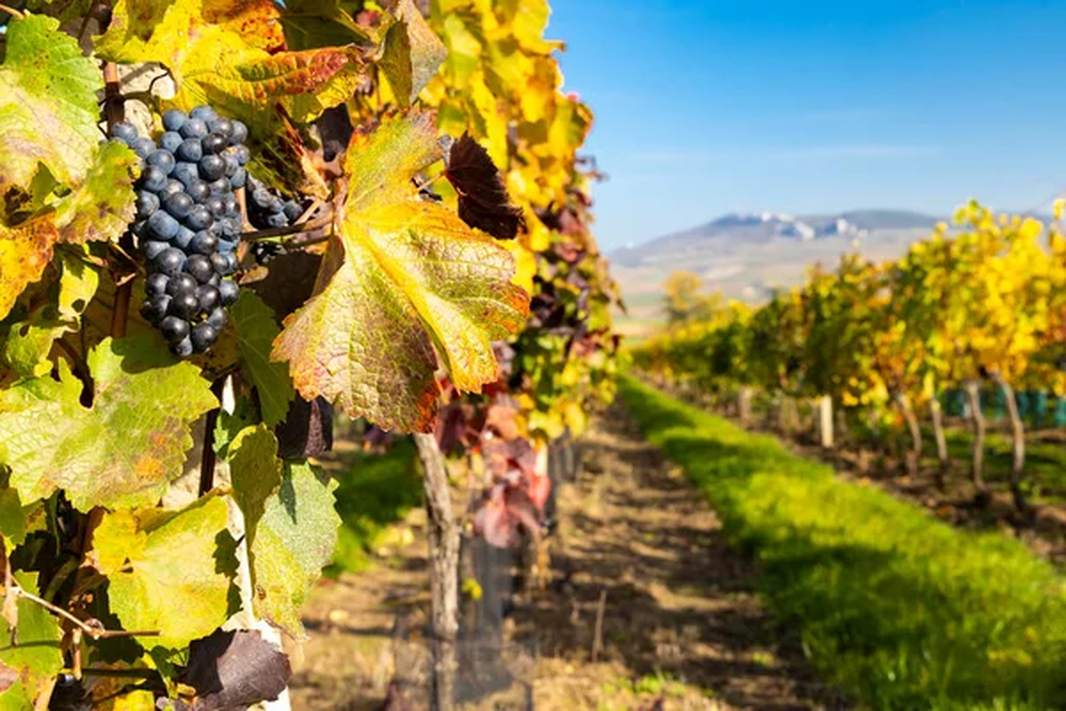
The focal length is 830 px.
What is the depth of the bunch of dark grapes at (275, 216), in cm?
81.2
